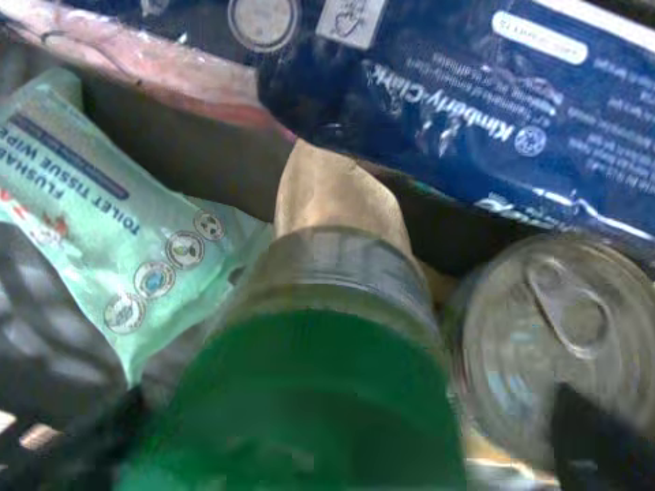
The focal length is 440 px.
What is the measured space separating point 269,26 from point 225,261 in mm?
90

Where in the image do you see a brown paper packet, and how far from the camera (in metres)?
[337,205], 0.136 metres

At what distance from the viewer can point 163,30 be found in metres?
0.124

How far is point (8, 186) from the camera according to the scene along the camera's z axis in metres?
0.154

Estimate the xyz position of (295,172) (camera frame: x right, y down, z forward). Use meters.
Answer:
(-0.010, -0.024, 0.148)

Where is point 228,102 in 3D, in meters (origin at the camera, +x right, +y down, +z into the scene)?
(-0.031, -0.044, 0.139)

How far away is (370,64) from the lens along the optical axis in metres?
0.126

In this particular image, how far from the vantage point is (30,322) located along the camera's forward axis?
8.48 inches

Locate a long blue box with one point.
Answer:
(576,124)

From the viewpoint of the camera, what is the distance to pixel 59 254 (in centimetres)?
15.7

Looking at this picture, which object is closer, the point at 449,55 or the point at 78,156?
the point at 449,55

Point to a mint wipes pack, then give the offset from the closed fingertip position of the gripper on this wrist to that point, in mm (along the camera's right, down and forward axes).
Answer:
(73, 220), offset (-93, -43, 62)

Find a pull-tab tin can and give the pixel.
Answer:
[562,334]

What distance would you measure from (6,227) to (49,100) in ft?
0.247

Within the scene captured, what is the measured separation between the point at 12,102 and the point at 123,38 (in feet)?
0.210

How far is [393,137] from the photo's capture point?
13.1 cm

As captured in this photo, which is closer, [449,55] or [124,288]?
[449,55]

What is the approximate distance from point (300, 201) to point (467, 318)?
0.064 m

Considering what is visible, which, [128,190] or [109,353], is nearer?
[128,190]

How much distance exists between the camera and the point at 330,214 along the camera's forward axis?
13.7 cm

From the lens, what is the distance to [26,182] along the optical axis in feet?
0.510

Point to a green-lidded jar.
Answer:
(304, 389)
